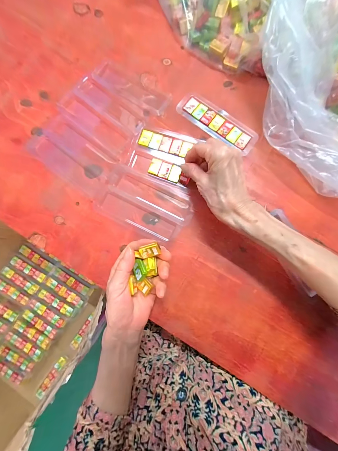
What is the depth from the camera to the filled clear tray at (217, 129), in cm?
33.0
